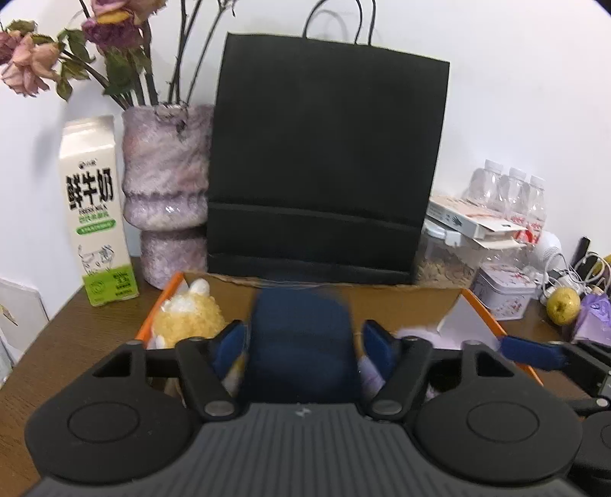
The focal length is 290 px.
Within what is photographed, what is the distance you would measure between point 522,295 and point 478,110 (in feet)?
0.997

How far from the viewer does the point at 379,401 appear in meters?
0.062

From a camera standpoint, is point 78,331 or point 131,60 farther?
point 78,331

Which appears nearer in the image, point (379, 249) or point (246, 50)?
point (246, 50)

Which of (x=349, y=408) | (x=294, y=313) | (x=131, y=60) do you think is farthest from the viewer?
(x=131, y=60)

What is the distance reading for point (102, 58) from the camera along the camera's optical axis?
216mm

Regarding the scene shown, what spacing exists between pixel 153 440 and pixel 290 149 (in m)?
0.287

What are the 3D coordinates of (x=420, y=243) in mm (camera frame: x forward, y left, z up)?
(347, -149, 14)

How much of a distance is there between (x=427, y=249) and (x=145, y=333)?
32.4 centimetres

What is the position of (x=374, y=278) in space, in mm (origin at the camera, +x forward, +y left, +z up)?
(345, -87, -29)

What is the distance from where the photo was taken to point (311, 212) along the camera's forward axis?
316 millimetres

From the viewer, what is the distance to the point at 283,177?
0.986ft

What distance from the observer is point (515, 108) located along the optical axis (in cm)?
34.5

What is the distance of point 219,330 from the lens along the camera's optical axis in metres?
0.192

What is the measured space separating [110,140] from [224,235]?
180mm

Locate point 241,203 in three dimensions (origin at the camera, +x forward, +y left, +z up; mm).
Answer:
(311, 71, 58)

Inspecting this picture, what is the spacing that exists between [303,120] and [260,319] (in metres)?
0.220

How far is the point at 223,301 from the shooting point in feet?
0.953

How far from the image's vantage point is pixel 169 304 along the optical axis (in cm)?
18.5

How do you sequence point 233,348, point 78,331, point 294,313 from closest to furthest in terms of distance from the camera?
1. point 233,348
2. point 294,313
3. point 78,331

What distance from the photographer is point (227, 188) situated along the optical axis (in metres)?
0.303

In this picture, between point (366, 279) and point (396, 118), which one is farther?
point (366, 279)

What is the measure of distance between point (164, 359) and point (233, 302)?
210 mm
